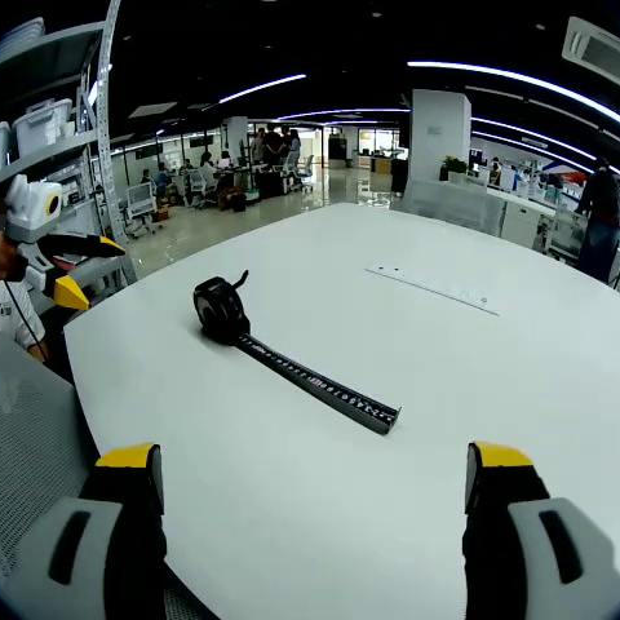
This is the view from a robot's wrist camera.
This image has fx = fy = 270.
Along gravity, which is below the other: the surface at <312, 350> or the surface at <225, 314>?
surface at <312, 350>
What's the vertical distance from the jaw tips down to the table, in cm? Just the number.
12.7
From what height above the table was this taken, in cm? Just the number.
25.0
